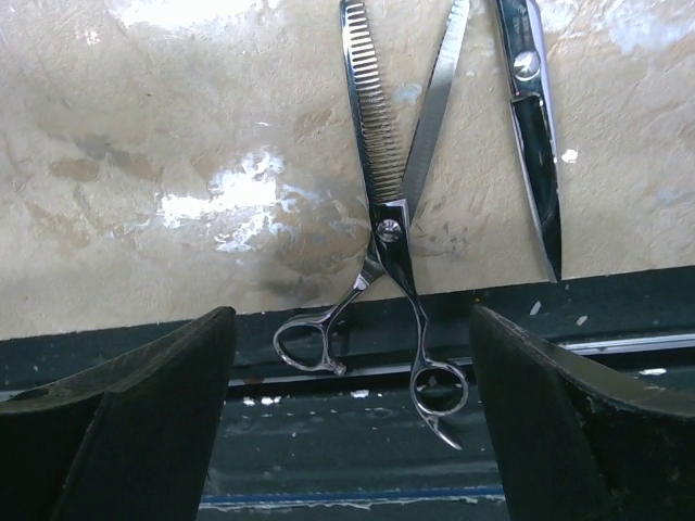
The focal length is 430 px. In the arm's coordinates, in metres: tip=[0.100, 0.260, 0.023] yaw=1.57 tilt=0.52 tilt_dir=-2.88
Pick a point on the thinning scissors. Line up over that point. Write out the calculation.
Thinning scissors: pixel (389, 228)
Going straight down, the gripper lands at: (358, 299)
Error right in the image: about 0.011 m
Error up in the image: about 0.031 m
Image right, in the arm's axes = (cos(yaw), sin(yaw)) = (cos(1.57), sin(1.57)) = (0.001, 1.000)
Image up, in the arm's axes = (-sin(yaw), cos(yaw)) = (-1.000, 0.001)
Move = error right * image right + error up * image up = 0.011 * (0.001, 1.000) + 0.031 * (-1.000, 0.001) = (-0.031, 0.011) m
Target = tip + move = (0.100, 0.260) + (-0.031, 0.011) = (0.069, 0.271) m
Length of the move = sqrt((-0.031)^2 + 0.011^2) = 0.033 m
Already lined up (within 0.02 m)? 0.033 >= 0.02, so no
